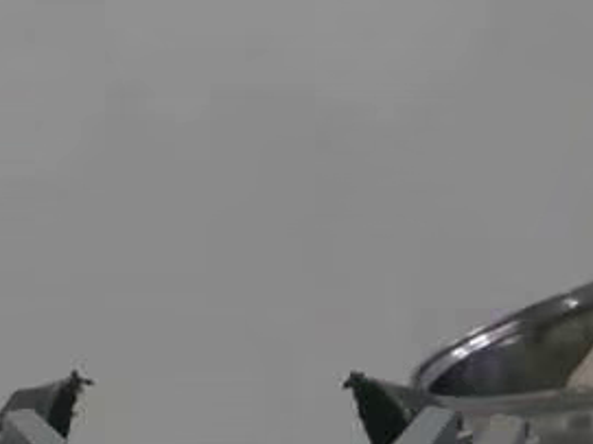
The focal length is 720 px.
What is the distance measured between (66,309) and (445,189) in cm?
29.8

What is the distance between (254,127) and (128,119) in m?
0.096

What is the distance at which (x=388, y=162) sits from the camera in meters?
0.550

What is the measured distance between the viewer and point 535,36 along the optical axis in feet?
1.811

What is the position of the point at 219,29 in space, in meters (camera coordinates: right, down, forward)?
(-0.059, -0.144, 0.538)

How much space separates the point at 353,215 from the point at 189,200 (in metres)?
0.123

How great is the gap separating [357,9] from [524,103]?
0.454 feet

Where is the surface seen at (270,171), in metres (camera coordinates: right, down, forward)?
(-0.022, -0.038, 0.544)

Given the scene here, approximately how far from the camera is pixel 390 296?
553mm

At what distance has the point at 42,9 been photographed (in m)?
0.527

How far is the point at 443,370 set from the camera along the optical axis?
0.444 m

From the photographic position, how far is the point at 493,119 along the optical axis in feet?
1.815

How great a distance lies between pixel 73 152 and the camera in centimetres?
53.2

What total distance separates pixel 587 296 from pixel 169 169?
299mm

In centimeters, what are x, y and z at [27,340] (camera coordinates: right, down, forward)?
(-20.8, 9.2, 53.2)

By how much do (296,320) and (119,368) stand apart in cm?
14.0

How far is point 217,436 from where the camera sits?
21.47 inches

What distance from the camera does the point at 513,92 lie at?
1.815 feet
